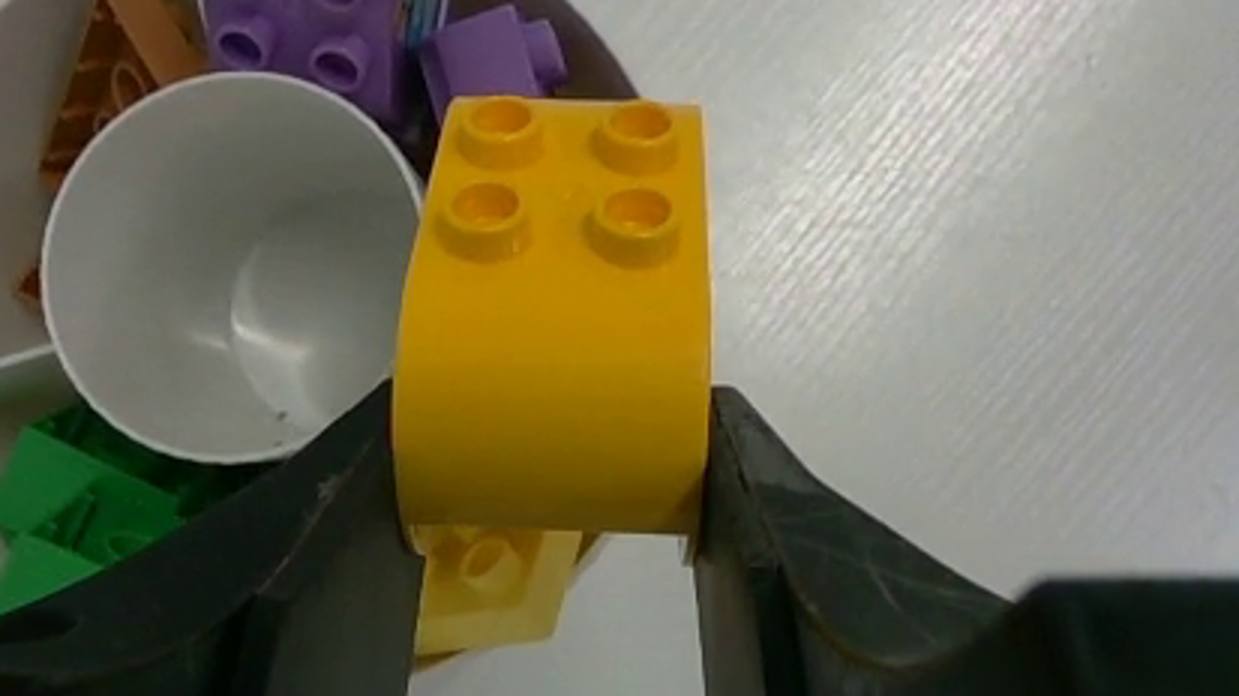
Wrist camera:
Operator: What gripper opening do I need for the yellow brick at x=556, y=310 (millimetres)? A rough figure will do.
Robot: About 32 millimeters
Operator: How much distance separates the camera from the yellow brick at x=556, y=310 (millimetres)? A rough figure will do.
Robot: About 121 millimeters
